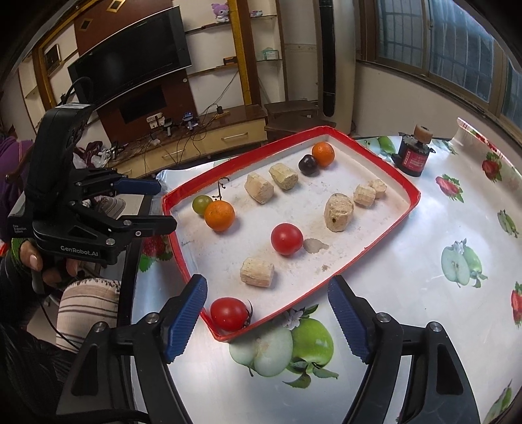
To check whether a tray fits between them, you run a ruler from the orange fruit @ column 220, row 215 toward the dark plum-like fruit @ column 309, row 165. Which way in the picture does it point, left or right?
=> right
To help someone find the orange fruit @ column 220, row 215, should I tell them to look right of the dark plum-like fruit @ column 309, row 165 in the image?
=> no
